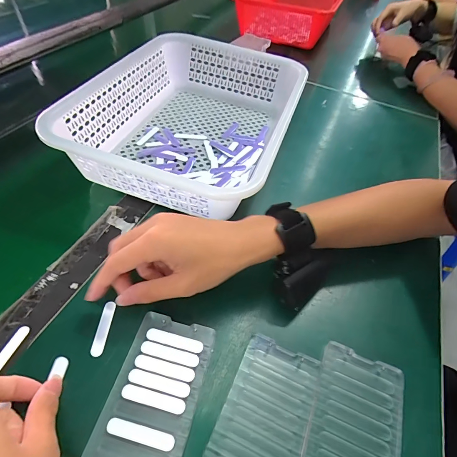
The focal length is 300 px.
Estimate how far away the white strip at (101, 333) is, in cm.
28.2
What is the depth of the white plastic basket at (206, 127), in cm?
43.8
